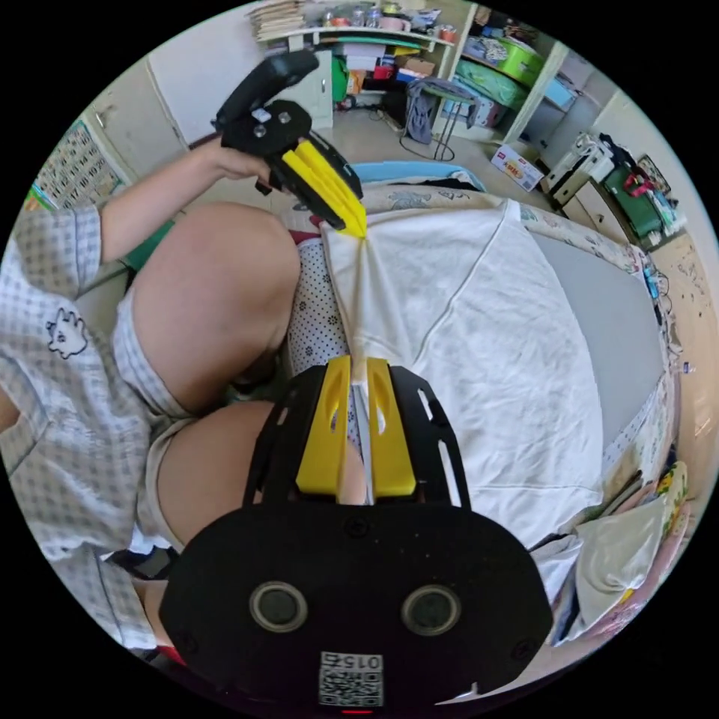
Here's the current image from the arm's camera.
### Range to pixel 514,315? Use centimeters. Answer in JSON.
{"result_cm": 27.0}

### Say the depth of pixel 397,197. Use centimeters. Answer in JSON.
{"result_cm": 33.4}

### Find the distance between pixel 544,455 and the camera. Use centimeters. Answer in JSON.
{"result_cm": 25.1}

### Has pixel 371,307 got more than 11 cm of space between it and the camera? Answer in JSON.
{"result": true}

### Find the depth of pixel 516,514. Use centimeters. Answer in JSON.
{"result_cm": 23.8}

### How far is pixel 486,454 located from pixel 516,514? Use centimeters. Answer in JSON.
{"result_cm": 13.9}

